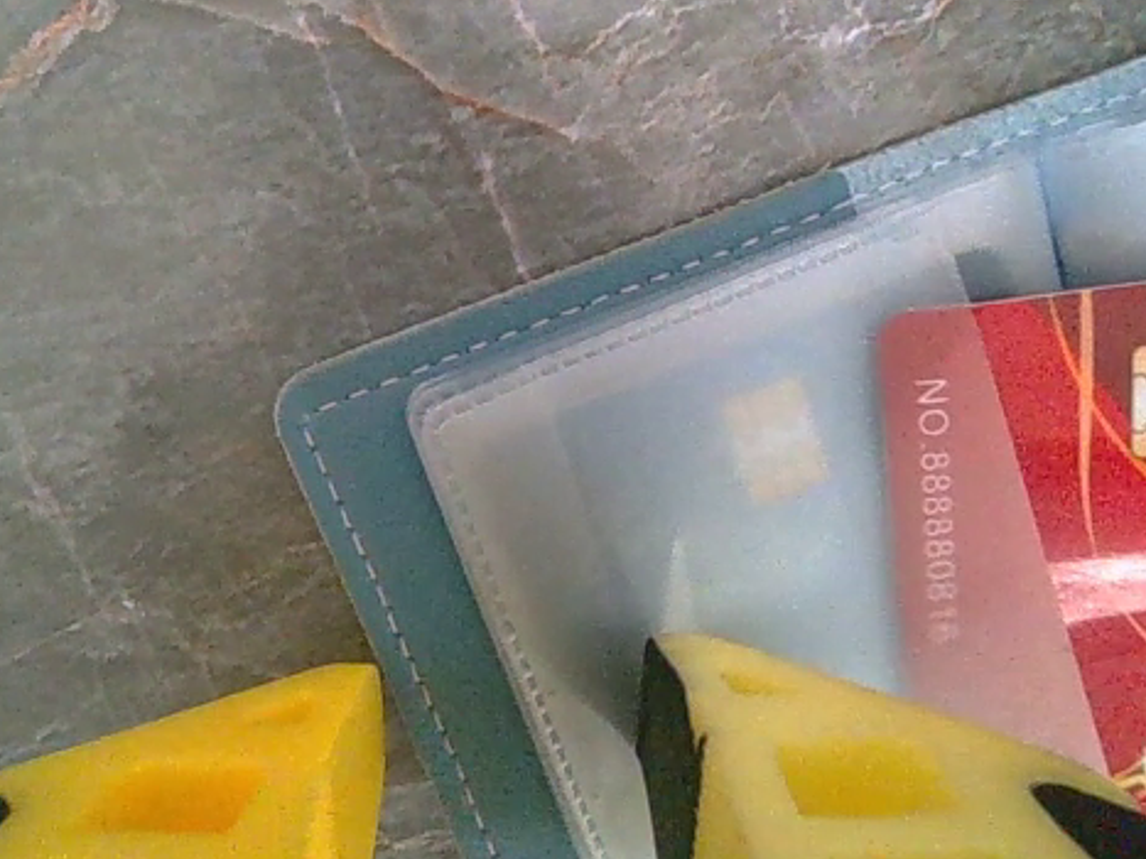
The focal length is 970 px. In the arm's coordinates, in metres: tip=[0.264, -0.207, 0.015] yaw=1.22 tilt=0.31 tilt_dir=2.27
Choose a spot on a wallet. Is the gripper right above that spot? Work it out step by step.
Wallet: pixel (619, 452)
Going straight down, the gripper lands at: (510, 673)
Gap right in the image ≈ 0.011 m
Gap up in the image ≈ 0.023 m
Image right, in the arm's axes = (cos(yaw), sin(yaw)) = (cos(1.22), sin(1.22)) = (0.344, 0.939)
Image up, in the arm's axes = (-sin(yaw), cos(yaw)) = (-0.939, 0.344)
Move = gap right * image right + gap up * image up = 0.011 * (0.344, 0.939) + 0.023 * (-0.939, 0.344) = (-0.018, 0.018) m
New position = tip + move = (0.264, -0.207) + (-0.018, 0.018) = (0.246, -0.189) m
Length of the move = sqrt((-0.018)^2 + 0.018^2) = 0.025 m
Lined up (within 0.02 m)? 0.025 >= 0.02, so no
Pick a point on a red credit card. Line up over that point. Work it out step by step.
Red credit card: pixel (1093, 445)
Going straight down, the gripper lands at: (510, 673)
Gap right in the image ≈ 0.054 m
Gap up in the image ≈ 0.023 m
Image right, in the arm's axes = (cos(yaw), sin(yaw)) = (cos(1.22), sin(1.22)) = (0.344, 0.939)
Image up, in the arm's axes = (-sin(yaw), cos(yaw)) = (-0.939, 0.344)
Move = gap right * image right + gap up * image up = 0.054 * (0.344, 0.939) + 0.023 * (-0.939, 0.344) = (-0.003, 0.059) m
New position = tip + move = (0.264, -0.207) + (-0.003, 0.059) = (0.261, -0.148) m
Length of the move = sqrt((-0.003)^2 + 0.059^2) = 0.059 m
Lined up before moving (within 0.02 m)? 0.059 >= 0.02, so no
